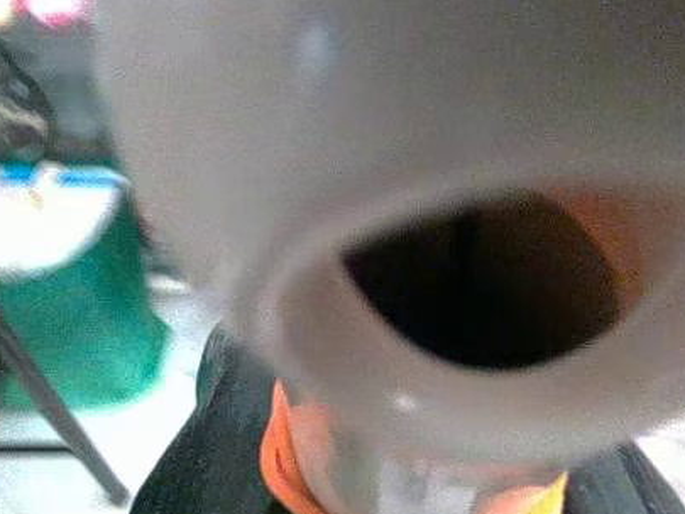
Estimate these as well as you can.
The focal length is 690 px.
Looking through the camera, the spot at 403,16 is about 4.8 centimeters away.
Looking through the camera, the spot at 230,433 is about 6.7 centimeters away.
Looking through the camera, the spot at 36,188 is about 94.4 centimeters away.
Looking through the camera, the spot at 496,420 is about 5.1 centimeters away.
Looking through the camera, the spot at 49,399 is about 63.0 centimeters away.
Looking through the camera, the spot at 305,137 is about 5.1 centimeters away.
